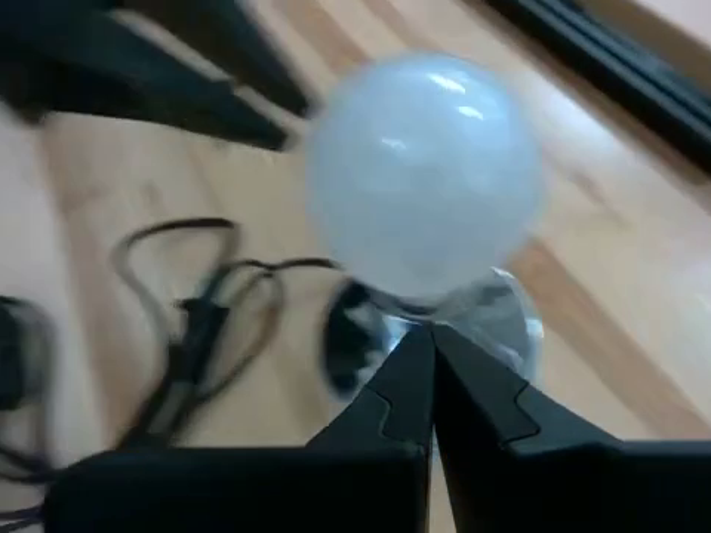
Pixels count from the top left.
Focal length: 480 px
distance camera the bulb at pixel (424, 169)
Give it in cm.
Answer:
Looks like 10.6 cm.
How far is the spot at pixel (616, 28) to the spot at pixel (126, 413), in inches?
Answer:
Straight line: 15.9 in.
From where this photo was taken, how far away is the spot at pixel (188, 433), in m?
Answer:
Approximately 0.226 m.
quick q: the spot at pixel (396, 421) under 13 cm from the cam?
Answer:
yes
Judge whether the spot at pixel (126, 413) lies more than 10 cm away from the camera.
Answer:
yes
